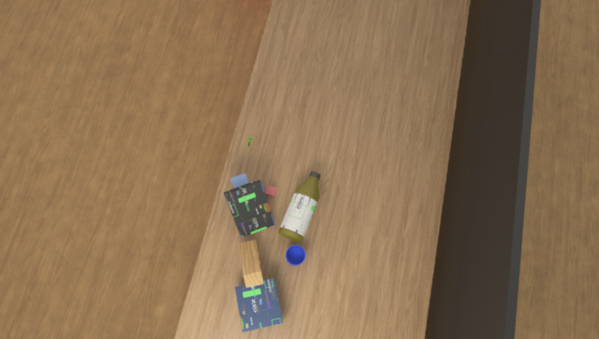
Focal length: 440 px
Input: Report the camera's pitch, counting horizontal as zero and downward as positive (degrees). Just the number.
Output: 73
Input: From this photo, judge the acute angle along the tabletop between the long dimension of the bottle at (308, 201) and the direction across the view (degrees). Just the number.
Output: 68
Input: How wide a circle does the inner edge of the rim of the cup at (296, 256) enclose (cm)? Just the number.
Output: 4.9
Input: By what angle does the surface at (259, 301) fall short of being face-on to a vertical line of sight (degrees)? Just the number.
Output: 0
